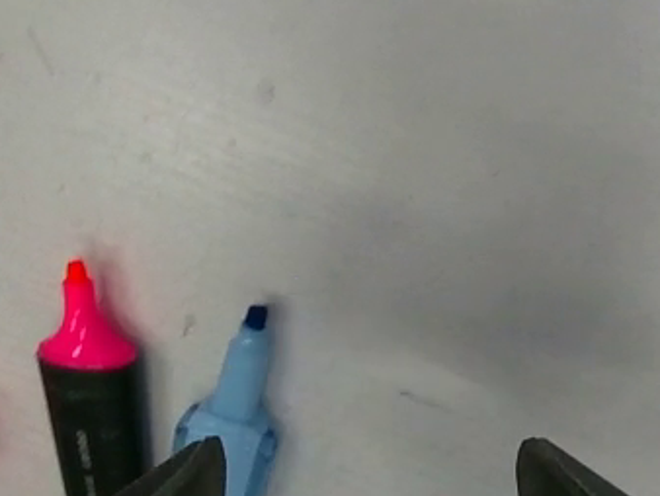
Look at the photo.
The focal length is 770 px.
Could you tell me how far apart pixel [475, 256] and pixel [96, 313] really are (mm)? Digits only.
97
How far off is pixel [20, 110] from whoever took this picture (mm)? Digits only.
197
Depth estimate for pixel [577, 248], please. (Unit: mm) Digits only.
167
